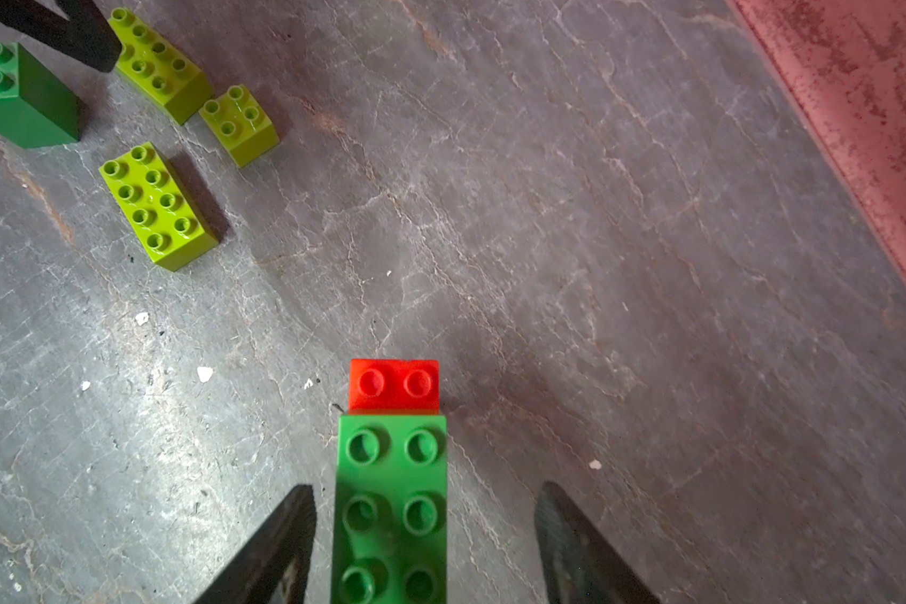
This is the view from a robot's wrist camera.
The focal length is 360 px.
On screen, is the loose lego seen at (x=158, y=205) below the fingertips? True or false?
False
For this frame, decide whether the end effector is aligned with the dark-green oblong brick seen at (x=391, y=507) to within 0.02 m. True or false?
True
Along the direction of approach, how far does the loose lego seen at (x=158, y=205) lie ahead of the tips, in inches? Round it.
6
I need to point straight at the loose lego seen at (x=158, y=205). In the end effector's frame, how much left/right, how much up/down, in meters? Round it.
left: 0.15, up: 0.04
